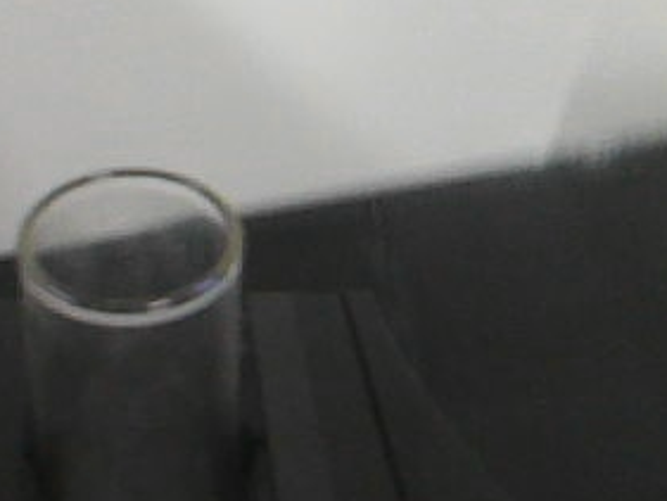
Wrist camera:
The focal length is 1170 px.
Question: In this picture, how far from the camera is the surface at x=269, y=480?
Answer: ~8.9 centimeters.

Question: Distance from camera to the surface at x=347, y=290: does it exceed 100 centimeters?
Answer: No.

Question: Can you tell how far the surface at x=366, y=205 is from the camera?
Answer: ~64.4 centimeters.

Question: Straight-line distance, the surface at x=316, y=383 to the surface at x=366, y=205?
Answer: ~54.5 centimeters.

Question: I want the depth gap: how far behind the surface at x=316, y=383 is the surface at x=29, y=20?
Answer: ~47.8 centimeters.

